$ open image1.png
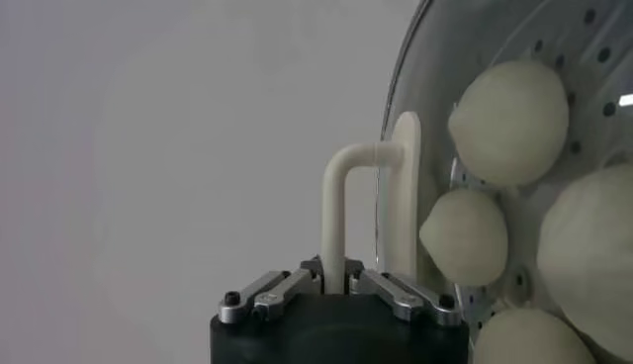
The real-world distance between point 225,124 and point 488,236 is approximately 39.1 centimetres.
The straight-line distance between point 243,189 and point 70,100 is 28.5 centimetres.
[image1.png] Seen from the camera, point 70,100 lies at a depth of 47.5 centimetres.
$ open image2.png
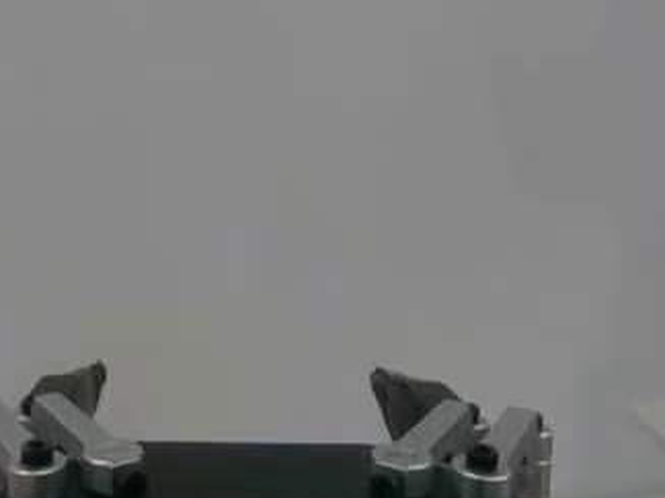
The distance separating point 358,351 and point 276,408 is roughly 10.2 centimetres.
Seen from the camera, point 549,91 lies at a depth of 64.7 centimetres.
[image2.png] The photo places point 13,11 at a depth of 65.8 centimetres.
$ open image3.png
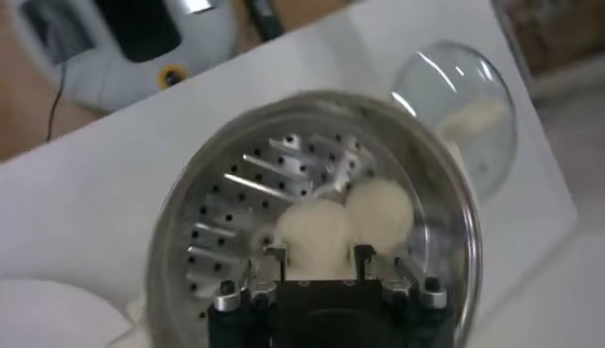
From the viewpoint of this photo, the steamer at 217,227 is 29.2 centimetres away.
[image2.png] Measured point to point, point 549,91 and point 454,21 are 10.6 centimetres apart.
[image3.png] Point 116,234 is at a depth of 39.3 centimetres.
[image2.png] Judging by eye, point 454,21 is 64.4 centimetres from the camera.
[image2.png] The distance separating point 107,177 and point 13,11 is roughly 20.7 centimetres.
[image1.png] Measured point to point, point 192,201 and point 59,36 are 30.3 centimetres apart.
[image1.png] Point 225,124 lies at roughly 49.2 centimetres from the camera.
